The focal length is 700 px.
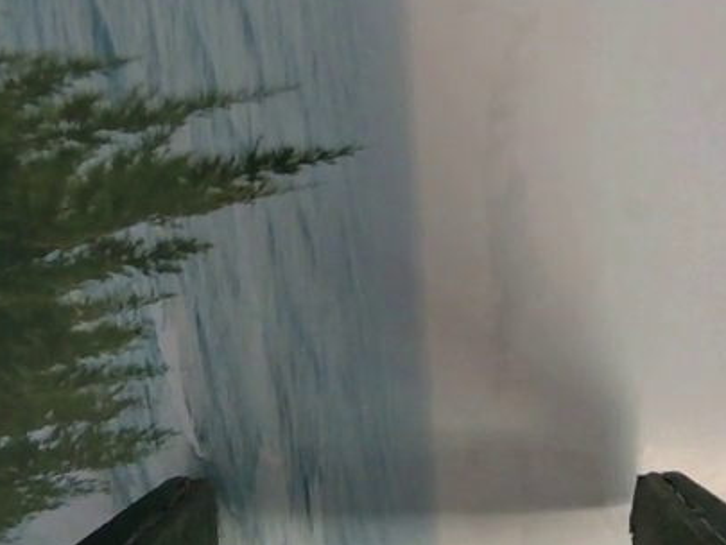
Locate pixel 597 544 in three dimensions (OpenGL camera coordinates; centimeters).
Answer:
(3.6, -4.1, -10.4)

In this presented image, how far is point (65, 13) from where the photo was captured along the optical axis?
85mm

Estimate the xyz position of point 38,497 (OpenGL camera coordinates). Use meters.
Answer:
(-0.045, -0.032, -0.101)

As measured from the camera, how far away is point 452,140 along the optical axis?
88 millimetres

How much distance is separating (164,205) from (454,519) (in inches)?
2.37

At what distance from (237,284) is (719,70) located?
6.8 cm

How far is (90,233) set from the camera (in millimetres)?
92

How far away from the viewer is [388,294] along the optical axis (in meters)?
0.094

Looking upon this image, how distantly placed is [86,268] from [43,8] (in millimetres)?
32

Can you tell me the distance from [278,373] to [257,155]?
0.097 ft

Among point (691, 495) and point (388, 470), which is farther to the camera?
point (388, 470)

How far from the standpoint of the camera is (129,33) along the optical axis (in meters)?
0.085

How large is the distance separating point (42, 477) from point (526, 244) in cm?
7.4

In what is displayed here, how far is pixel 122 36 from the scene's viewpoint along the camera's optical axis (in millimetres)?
86

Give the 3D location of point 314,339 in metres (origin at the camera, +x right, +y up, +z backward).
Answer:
(-0.006, -0.009, -0.095)

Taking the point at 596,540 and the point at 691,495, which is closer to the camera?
the point at 691,495

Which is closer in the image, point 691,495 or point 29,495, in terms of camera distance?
point 691,495

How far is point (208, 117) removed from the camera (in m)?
0.088

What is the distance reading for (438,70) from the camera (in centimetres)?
8.6

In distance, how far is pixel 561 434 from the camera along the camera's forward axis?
0.099m

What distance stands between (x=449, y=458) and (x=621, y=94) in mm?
55
